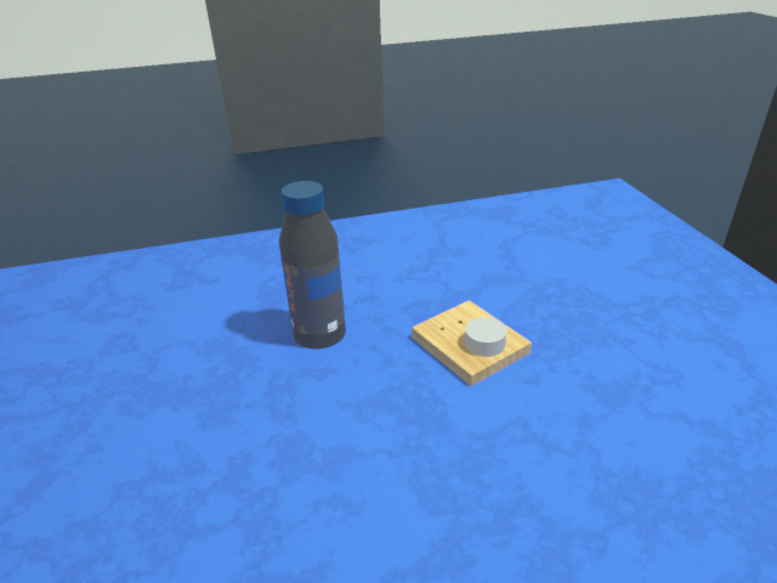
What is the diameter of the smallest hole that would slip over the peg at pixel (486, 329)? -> 3.2 cm
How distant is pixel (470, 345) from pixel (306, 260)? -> 14.1 cm
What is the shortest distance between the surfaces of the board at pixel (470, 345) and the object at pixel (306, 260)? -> 5.6 cm
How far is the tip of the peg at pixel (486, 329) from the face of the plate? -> 1.4 cm
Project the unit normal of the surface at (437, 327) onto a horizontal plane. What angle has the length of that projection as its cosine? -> 89°
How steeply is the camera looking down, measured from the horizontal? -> 34°
